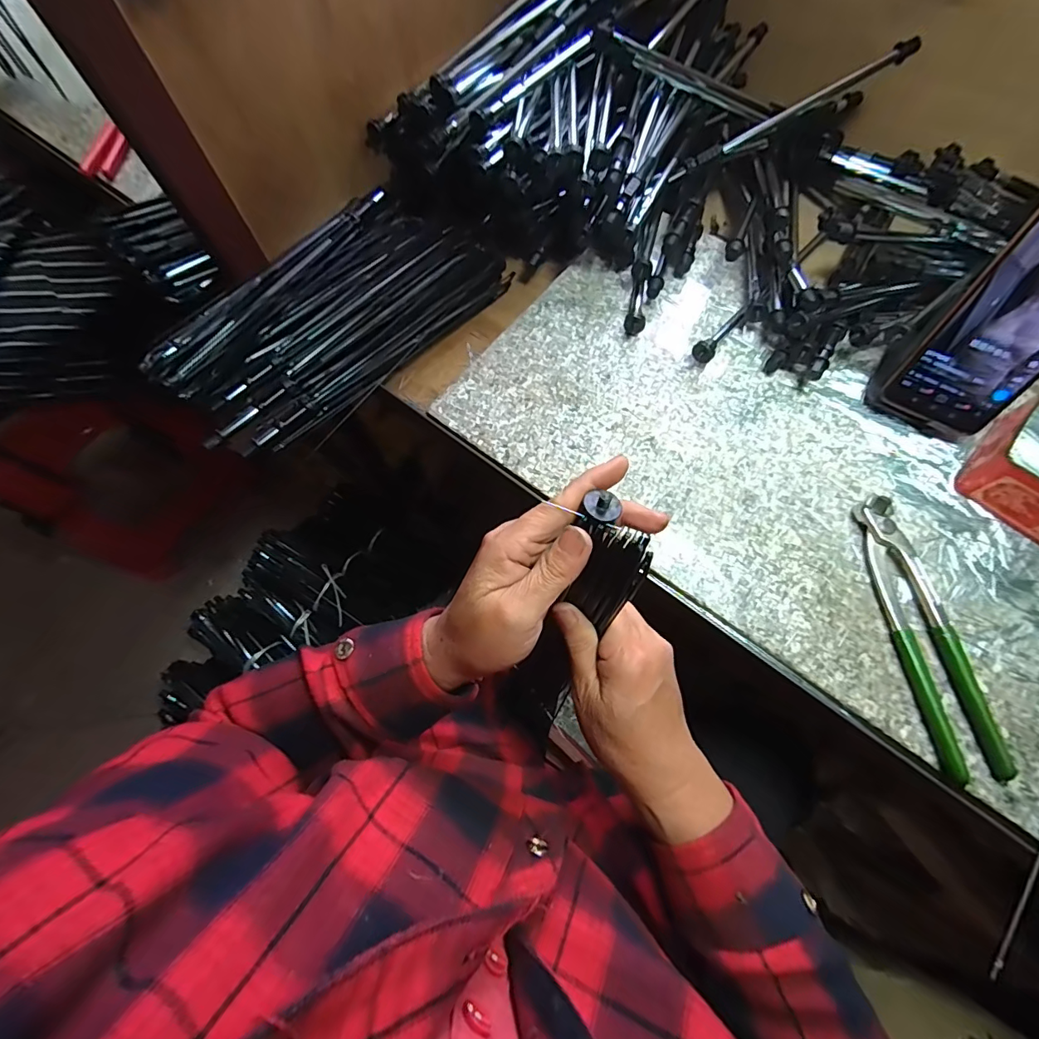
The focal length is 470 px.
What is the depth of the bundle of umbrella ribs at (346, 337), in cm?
44.9
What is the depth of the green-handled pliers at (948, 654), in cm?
34.4
